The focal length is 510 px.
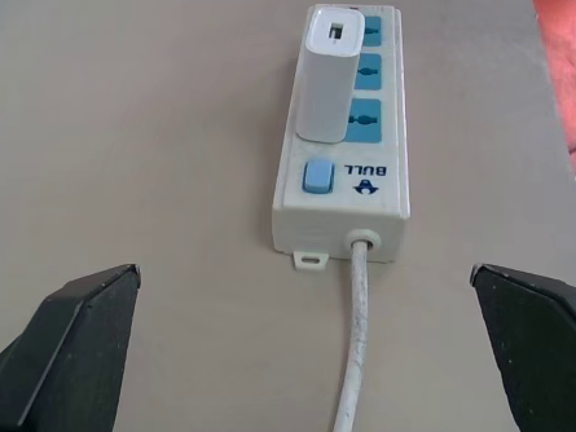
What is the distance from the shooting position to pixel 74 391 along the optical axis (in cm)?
6.7

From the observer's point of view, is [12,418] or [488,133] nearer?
[12,418]

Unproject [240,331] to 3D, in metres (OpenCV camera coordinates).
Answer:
(-0.021, 0.052, 0.225)

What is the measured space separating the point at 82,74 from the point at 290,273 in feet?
0.717

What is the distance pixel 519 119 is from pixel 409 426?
202 mm

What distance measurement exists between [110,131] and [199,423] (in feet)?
0.631

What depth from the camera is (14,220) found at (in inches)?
10.48

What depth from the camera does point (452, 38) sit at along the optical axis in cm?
37.2

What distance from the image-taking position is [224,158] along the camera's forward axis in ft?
0.967

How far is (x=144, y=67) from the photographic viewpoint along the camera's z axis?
1.161ft

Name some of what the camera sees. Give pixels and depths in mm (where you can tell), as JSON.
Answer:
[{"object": "white cord", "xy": [347, 387]}, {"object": "small blue switch", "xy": [320, 175], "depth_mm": 224}]

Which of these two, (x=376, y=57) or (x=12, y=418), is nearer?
(x=12, y=418)

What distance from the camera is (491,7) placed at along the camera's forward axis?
39.8 centimetres

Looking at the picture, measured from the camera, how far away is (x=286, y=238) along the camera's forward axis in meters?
0.237

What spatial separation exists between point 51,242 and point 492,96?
0.274 m

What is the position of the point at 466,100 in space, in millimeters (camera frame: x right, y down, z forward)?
(110, -71, 327)

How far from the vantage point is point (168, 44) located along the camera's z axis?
0.373 metres

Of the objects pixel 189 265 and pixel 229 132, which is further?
pixel 229 132
